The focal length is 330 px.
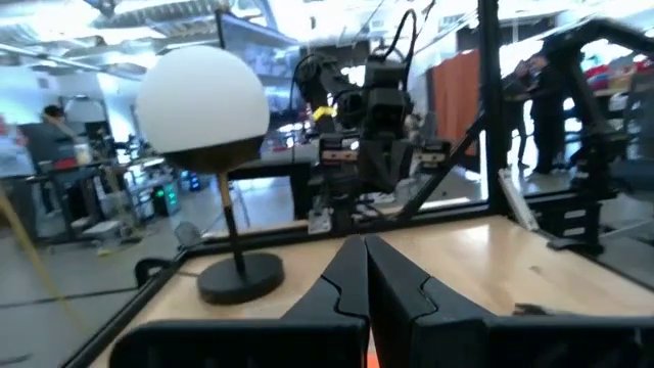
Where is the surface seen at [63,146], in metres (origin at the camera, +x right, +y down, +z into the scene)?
(-3.089, -0.476, 3.806)

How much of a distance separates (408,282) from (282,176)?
1.20 metres

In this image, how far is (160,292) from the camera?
0.61 metres

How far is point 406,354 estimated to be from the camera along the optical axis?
2.58 inches

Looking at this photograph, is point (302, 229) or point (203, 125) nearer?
point (203, 125)

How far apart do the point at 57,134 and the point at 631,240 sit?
5.52 m

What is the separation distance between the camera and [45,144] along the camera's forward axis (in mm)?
3715

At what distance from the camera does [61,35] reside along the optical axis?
13.832 feet

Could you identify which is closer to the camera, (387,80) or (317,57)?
(387,80)

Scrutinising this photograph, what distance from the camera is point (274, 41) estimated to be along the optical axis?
145.3 centimetres

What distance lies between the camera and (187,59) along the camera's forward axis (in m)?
0.48

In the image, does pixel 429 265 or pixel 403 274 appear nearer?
pixel 403 274

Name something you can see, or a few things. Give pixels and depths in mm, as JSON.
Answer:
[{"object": "white globe lamp", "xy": [205, 93], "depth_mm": 475}]

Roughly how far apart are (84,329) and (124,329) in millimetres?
2210

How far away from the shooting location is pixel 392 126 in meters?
0.46

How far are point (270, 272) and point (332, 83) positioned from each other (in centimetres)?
37.3

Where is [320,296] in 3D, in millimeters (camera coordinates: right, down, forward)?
(-2, 22, 65)

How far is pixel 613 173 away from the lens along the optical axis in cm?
76.0
